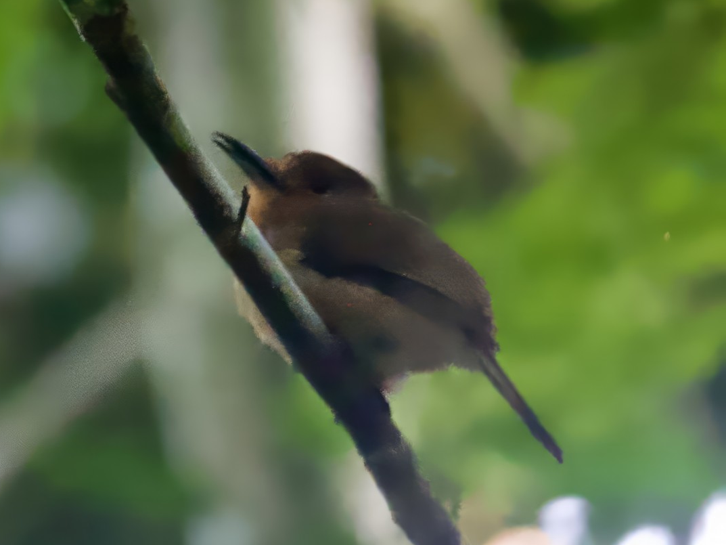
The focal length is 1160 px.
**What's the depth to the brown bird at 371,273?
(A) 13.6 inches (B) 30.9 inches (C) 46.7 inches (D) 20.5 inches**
(A) 13.6 inches

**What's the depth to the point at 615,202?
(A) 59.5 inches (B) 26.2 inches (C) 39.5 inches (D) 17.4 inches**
(D) 17.4 inches

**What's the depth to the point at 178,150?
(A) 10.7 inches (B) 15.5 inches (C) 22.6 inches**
(A) 10.7 inches

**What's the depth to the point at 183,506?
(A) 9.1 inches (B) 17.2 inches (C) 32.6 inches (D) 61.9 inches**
(B) 17.2 inches

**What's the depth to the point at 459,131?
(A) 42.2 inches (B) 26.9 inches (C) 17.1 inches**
(C) 17.1 inches

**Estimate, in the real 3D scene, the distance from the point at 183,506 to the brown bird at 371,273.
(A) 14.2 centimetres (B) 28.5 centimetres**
(A) 14.2 centimetres

